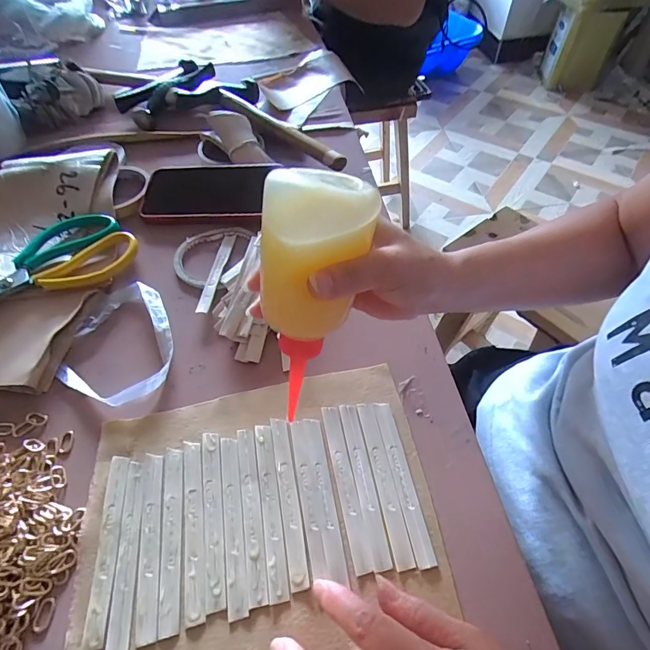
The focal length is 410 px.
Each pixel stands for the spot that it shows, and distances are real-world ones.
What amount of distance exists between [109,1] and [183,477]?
108.1 cm

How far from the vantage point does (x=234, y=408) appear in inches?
13.17

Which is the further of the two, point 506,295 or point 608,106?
point 608,106

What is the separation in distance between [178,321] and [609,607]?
378 millimetres

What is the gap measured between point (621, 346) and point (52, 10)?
105.3cm

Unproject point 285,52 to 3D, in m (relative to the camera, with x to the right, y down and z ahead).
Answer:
(-0.071, -0.494, 0.739)

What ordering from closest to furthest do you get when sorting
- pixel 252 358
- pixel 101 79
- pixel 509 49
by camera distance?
1. pixel 252 358
2. pixel 101 79
3. pixel 509 49

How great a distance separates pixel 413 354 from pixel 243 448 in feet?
0.53

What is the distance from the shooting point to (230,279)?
1.304 feet

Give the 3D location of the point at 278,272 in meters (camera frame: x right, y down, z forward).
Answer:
(-0.026, -0.029, 0.227)

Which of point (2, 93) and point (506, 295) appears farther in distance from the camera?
point (2, 93)

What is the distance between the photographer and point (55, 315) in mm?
381

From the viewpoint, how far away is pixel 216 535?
0.28 m

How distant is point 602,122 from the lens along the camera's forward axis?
1.77m

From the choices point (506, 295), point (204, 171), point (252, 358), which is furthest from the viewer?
point (204, 171)

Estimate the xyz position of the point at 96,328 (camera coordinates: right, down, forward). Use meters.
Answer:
(-0.214, 0.003, 0.381)

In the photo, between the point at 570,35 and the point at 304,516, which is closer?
the point at 304,516

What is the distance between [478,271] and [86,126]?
604 mm

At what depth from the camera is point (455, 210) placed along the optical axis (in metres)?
1.49

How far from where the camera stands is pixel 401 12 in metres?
0.81

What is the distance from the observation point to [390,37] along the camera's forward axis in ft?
2.98

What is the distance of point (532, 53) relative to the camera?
2011mm

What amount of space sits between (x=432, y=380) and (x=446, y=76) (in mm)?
2040
